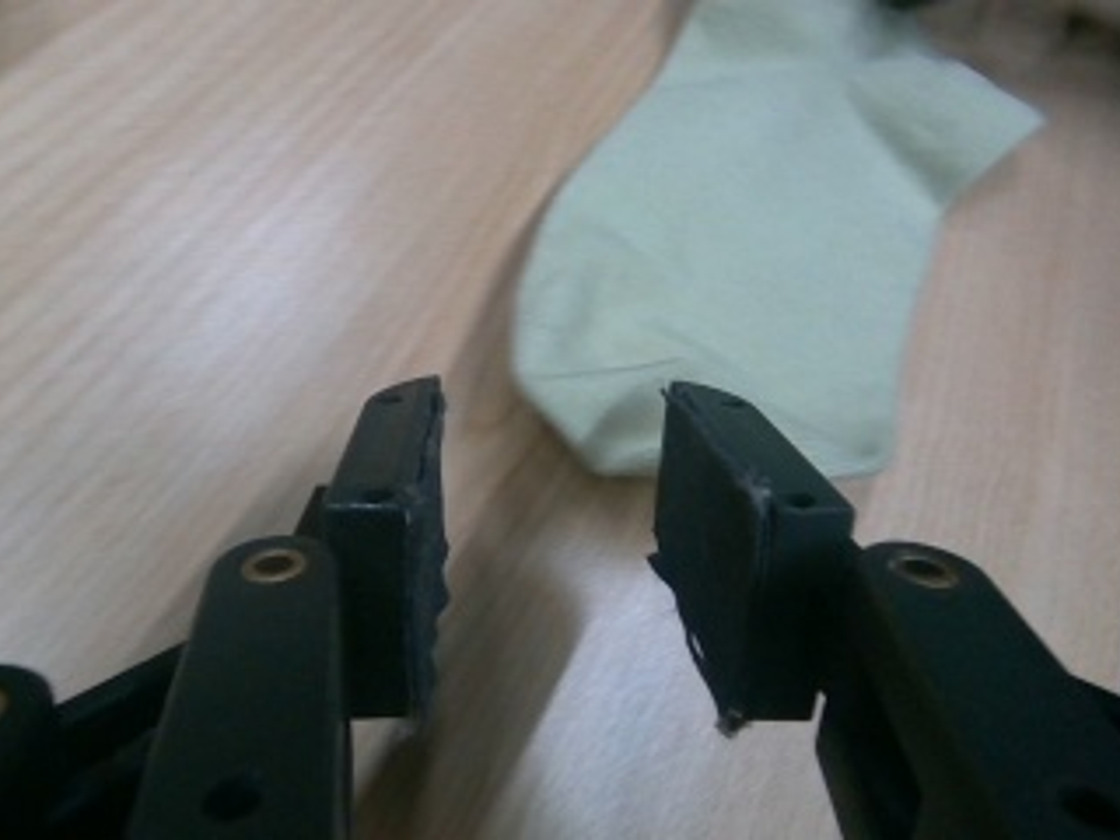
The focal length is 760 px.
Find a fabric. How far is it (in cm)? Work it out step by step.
Location: (726, 267)
Edges: (584, 167), (909, 314)
Size in pixels = √((909 - 584)² + (314 - 167)²) = 357 px
Physical size ≈ 7.7 cm
Distance = focal length · physical size / size in pixels = 760 · 7.7 / 357 = 16.4 cm
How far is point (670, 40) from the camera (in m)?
0.190
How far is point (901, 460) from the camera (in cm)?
14.5
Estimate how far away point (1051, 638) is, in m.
0.135
